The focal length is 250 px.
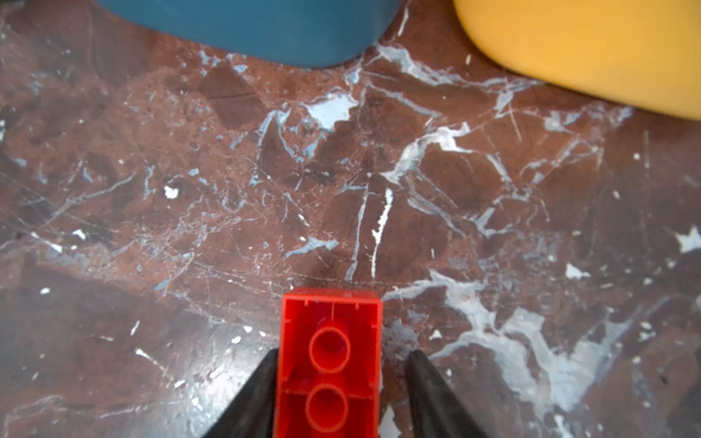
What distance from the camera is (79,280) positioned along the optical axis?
10.5 centimetres

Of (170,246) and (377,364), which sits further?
(170,246)

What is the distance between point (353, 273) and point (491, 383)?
0.066 meters

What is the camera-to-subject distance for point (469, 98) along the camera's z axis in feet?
0.358

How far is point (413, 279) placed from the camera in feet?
0.332

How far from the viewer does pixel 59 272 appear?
10.5 cm

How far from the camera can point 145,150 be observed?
0.110m

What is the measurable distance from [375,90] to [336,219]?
0.058 m

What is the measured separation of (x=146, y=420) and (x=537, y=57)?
0.653 ft

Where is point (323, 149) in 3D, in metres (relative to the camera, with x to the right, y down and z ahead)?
(-0.008, -0.029, 0.108)

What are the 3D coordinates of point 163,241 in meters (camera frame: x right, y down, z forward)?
(-0.076, 0.008, 0.106)

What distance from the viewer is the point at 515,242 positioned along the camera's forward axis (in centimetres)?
10.2

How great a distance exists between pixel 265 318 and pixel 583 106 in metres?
0.160

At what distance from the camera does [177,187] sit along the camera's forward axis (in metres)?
0.108

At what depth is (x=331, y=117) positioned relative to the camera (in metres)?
0.110

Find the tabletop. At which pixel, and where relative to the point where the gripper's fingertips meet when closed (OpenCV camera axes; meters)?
(227, 190), offset (-0.048, -0.063, 0.013)
